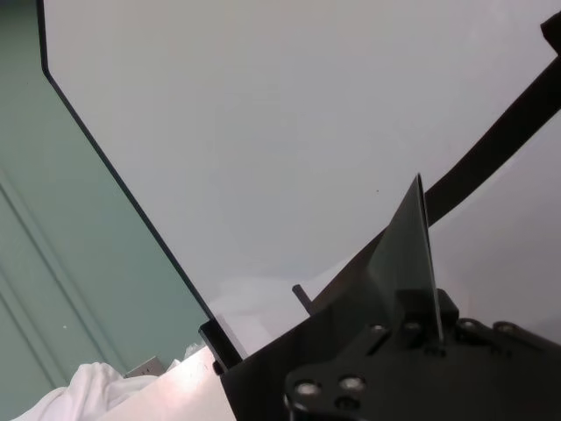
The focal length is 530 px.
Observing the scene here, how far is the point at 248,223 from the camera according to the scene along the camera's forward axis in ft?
1.671

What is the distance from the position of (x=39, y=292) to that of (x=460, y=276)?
1690mm

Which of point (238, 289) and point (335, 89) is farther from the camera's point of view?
point (238, 289)

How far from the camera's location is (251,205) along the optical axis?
487 millimetres

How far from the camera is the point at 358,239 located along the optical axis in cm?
38.9

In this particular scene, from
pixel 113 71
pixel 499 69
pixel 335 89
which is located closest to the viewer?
pixel 499 69

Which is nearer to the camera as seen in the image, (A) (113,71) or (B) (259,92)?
(B) (259,92)

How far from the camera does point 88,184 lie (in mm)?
1931

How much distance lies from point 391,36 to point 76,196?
5.931 feet

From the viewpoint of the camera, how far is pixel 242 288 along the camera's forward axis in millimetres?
598

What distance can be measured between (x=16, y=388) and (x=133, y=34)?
1.473 meters

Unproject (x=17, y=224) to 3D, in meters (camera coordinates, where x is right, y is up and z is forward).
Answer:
(-0.905, -0.020, 1.789)

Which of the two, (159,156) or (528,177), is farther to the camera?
(159,156)

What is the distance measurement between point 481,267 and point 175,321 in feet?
5.474

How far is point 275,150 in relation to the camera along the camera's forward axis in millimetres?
413

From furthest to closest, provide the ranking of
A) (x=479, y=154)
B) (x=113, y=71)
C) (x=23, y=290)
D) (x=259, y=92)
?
(x=23, y=290) > (x=113, y=71) > (x=259, y=92) > (x=479, y=154)

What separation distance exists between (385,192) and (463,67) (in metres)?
0.102

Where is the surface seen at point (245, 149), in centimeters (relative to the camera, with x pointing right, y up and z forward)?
(-3.6, 5.7, 44.5)

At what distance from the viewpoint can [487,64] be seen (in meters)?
0.251

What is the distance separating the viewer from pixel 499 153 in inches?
10.58

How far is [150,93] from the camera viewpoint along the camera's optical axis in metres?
0.530

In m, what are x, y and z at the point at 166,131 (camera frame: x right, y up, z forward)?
(-0.124, 0.089, 0.544)
